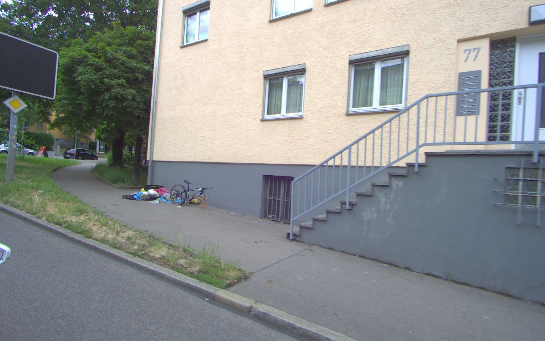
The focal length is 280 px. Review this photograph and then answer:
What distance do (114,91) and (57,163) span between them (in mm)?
14790

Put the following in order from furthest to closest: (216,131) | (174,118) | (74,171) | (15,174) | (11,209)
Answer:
(74,171) → (15,174) → (174,118) → (216,131) → (11,209)

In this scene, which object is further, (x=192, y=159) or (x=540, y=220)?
(x=192, y=159)

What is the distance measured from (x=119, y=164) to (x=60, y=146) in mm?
40591

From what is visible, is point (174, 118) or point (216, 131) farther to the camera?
point (174, 118)

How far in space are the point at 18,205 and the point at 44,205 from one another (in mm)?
888

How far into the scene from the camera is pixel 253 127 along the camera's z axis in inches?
321

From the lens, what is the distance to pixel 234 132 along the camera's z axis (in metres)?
8.57

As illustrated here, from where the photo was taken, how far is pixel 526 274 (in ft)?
13.2

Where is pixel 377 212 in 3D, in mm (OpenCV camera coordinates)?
(1905, 605, 5136)

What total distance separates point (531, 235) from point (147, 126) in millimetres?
12229

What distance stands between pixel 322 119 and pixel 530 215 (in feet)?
14.4

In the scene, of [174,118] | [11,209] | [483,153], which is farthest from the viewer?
[174,118]

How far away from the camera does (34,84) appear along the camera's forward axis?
29.0 ft

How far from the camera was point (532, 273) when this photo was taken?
3994mm

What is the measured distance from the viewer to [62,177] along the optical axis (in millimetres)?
13521

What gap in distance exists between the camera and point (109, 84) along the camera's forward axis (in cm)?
1015

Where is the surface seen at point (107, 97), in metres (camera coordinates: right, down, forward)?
(-6.06, -2.83, 10.21)

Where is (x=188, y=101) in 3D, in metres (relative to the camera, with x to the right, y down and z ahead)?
(-2.95, -2.54, 9.67)

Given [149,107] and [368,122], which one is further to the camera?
[149,107]

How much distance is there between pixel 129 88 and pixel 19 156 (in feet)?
56.7

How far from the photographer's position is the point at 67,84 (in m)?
11.0

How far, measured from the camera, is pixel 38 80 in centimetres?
892
